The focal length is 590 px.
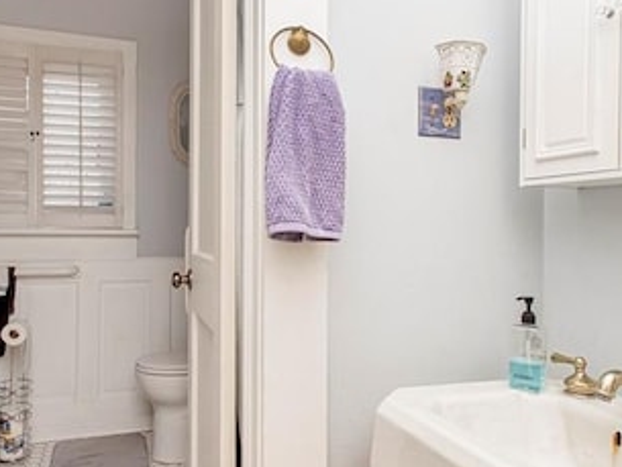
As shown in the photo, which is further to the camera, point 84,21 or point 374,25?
point 84,21

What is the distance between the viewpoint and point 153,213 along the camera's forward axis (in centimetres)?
305

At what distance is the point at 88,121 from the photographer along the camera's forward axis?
2945 mm

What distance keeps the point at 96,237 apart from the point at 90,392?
77 centimetres

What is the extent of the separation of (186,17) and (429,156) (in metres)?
2.18

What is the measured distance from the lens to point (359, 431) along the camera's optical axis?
4.28 ft

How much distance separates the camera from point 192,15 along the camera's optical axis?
6.29 feet

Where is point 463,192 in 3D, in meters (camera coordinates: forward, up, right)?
(1.39, 0.10, 0.36)

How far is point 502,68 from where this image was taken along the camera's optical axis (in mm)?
1424

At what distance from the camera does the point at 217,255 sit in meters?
1.39

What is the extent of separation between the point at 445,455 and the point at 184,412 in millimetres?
1887

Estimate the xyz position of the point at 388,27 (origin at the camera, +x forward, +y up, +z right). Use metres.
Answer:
(1.32, 0.46, 0.18)

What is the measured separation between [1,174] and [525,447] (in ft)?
8.56

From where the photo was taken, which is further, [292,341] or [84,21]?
[84,21]

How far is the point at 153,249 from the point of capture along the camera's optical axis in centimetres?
305

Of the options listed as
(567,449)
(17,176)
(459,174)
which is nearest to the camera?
(567,449)

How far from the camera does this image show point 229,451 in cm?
132

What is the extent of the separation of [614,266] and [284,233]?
0.75 m

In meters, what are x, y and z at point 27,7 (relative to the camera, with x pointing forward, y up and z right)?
(2.82, 1.08, -1.36)

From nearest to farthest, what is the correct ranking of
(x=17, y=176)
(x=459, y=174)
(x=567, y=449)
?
1. (x=567, y=449)
2. (x=459, y=174)
3. (x=17, y=176)

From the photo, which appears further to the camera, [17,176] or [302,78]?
[17,176]

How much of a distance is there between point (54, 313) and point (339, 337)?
2.05m

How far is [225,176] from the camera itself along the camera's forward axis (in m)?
1.34
